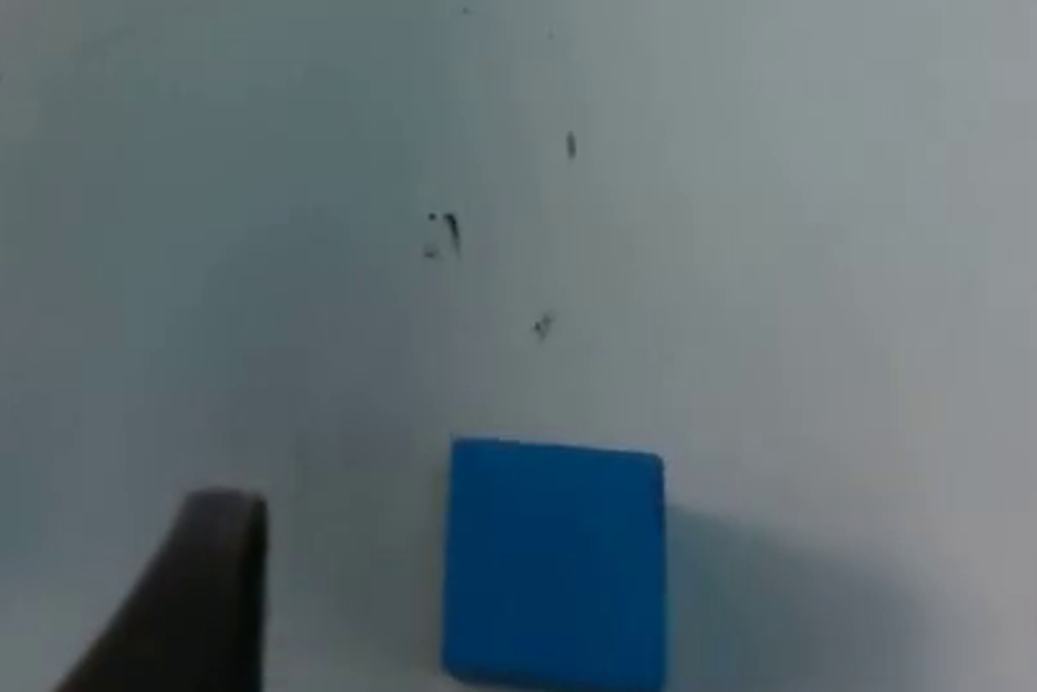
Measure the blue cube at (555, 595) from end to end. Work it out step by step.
True size ≈ 5.3 cm
Endpoints: (549, 690), (567, 446)
Size in the image = √((567 − 549)² + (690 − 446)²) = 245 px
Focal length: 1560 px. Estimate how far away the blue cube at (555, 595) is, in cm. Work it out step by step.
Depth = focal length × true size ÷ size in the image = 1560 × 5.3 ÷ 245 = 33.7 cm
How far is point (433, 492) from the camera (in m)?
0.413
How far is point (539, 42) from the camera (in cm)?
46.1
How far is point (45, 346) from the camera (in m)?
0.447
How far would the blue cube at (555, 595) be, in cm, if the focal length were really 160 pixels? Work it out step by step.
Depth = focal length × true size ÷ size in the image = 160 × 5.3 ÷ 245 = 3.5 cm
